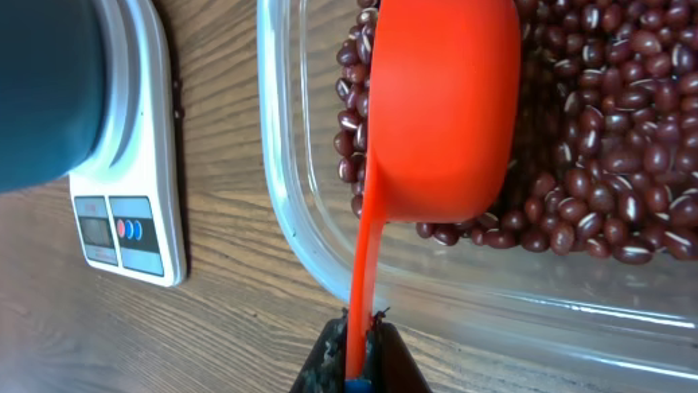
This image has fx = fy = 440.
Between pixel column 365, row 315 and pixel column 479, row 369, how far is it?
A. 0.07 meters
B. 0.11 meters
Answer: B
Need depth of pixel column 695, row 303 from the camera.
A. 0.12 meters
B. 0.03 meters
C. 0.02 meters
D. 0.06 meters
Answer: A
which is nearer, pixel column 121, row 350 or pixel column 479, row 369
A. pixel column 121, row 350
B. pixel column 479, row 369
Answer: B
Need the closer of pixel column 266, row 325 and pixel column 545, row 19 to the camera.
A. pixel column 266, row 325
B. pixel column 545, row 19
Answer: B
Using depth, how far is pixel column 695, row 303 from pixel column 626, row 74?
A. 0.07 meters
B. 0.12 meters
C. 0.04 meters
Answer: A
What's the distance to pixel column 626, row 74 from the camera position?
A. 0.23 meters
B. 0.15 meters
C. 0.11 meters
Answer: C
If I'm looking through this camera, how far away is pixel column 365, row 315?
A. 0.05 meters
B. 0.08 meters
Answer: B
